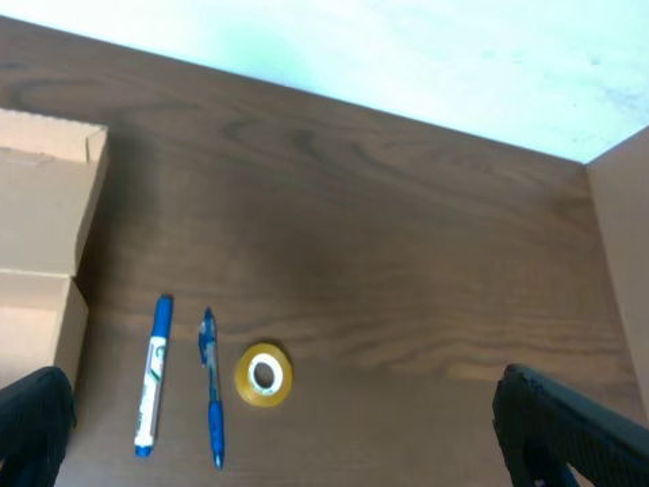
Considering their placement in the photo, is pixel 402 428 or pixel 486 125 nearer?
pixel 402 428

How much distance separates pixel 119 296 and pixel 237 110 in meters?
0.273

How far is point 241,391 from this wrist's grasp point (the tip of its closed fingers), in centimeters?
34.5

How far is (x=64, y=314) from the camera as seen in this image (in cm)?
30.5

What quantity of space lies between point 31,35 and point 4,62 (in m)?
0.051

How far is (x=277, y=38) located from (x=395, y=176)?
0.227 meters

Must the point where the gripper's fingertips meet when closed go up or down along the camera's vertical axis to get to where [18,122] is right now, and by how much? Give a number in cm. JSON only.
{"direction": "up", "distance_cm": 14.0}

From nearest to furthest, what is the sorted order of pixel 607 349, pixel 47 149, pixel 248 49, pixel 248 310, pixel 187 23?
pixel 47 149
pixel 248 310
pixel 187 23
pixel 248 49
pixel 607 349

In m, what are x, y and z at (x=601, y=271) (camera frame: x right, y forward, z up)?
(0.382, 0.647, -0.039)

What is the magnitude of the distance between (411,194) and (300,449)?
339 millimetres

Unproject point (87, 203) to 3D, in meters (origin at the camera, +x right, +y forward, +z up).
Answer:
(-0.194, 0.340, 0.033)

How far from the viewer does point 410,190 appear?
0.587 metres

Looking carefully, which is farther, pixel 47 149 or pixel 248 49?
pixel 248 49

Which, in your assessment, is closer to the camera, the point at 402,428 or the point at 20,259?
the point at 20,259

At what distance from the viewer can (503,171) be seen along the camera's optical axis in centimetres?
66.1

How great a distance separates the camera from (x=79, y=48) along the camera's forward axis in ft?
1.644

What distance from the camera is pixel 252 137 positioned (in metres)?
0.537

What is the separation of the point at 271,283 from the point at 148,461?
0.671 feet

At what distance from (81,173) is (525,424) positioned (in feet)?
1.321

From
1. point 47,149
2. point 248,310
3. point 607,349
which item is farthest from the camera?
point 607,349

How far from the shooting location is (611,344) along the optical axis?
23.67 inches

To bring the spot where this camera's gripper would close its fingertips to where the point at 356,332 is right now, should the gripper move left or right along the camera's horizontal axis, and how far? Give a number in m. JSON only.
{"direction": "right", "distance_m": 0.043}

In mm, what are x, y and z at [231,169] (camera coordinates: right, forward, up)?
(-110, 510, 87)

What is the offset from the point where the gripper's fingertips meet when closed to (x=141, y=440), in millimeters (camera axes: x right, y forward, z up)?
(-148, 269, -135)

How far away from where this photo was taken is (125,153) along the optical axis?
471 millimetres

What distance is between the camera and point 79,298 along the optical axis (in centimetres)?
35.0

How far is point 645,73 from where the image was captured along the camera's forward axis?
564 mm
